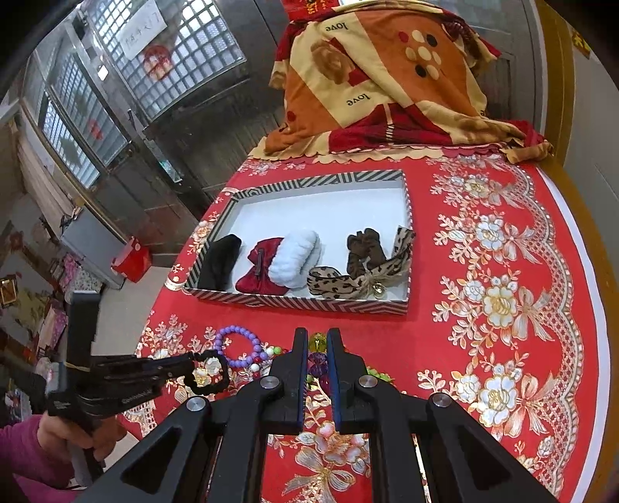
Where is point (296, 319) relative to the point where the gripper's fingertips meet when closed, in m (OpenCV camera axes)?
(-0.020, 0.019, 0.163)

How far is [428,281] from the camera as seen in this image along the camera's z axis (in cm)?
26.3

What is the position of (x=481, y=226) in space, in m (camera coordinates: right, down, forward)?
(0.242, -0.068, 0.274)

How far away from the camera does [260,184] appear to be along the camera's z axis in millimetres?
512

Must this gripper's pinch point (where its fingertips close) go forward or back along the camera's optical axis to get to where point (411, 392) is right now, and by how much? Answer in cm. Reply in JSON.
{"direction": "forward", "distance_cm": 7.4}

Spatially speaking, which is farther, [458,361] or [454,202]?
[454,202]

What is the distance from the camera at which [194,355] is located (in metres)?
0.249

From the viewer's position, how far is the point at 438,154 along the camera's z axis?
38.4cm

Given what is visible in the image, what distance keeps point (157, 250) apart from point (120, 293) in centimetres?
75.1

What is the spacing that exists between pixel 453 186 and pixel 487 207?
0.233 feet

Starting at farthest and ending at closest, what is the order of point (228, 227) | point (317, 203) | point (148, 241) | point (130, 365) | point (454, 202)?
1. point (148, 241)
2. point (228, 227)
3. point (317, 203)
4. point (454, 202)
5. point (130, 365)

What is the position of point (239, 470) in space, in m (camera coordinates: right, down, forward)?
(-0.017, 0.044, 0.039)

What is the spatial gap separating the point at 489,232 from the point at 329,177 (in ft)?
0.881

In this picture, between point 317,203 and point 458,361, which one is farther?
point 317,203

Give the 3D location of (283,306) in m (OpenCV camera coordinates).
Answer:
(-0.036, 0.040, 0.298)

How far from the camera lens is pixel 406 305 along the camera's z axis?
226 mm

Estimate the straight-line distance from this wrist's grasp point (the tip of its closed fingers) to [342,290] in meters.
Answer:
0.140

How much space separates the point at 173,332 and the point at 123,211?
202.6 centimetres

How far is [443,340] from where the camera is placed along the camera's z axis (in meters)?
0.219

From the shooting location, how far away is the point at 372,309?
249 mm

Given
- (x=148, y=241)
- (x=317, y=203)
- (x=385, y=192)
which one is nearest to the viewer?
(x=385, y=192)

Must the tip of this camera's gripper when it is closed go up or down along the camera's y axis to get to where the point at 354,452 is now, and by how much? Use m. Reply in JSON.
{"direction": "down", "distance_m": 0.140}

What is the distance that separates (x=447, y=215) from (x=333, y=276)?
203mm

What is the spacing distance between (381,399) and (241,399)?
4.3 cm

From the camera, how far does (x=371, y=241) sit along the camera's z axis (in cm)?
27.9

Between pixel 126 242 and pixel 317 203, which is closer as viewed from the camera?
pixel 317 203

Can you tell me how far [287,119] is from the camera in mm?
542
